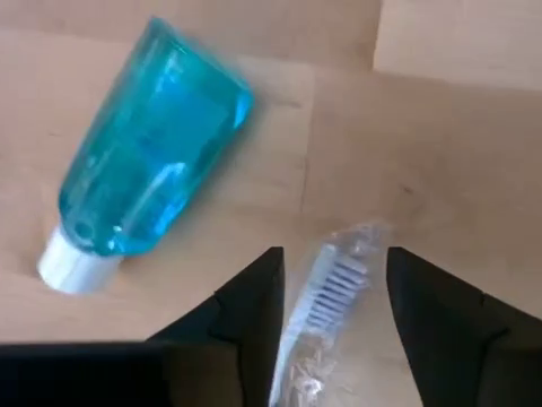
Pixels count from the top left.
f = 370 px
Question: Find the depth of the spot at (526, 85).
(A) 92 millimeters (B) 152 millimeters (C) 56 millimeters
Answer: A

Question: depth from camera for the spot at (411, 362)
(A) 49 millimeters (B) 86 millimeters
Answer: B

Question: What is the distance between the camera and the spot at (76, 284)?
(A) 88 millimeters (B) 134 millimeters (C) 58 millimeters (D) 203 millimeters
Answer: B

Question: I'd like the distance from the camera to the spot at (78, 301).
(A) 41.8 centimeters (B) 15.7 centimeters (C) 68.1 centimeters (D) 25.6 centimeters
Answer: B

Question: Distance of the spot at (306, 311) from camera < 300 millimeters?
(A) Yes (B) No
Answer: A

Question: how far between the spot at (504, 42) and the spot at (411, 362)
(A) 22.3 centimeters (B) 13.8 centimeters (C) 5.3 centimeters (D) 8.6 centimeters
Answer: D

